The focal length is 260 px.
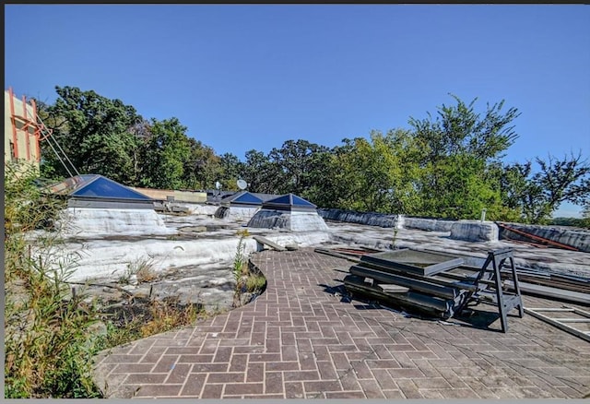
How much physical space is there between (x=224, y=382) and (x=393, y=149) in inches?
789

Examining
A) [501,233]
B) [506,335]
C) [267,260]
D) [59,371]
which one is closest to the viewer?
[59,371]

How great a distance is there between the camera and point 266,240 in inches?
352

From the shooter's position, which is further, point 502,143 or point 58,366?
point 502,143

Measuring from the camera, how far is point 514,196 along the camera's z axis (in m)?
22.3

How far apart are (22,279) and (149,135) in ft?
121

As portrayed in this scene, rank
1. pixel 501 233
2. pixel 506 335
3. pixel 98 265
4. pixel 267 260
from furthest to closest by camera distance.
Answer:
pixel 501 233 → pixel 267 260 → pixel 98 265 → pixel 506 335

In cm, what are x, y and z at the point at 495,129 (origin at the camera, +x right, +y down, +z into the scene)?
(1566, -565, 2038)

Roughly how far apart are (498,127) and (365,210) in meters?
12.1

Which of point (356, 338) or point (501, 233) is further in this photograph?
point (501, 233)

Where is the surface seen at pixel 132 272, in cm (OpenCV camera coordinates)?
(-355, 154, 570)

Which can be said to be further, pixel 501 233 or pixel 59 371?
pixel 501 233

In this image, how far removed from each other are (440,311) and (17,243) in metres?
4.87

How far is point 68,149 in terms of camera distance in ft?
79.5

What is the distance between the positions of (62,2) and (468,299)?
513cm

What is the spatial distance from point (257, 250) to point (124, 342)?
575 cm

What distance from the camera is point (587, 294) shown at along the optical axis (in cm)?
483

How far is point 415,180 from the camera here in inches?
743

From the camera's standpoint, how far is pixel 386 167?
18.4 meters

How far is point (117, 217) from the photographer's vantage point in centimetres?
852

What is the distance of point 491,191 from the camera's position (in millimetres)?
16828

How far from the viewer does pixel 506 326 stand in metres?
3.29

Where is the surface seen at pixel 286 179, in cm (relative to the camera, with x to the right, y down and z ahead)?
(-146, -378, 4362)
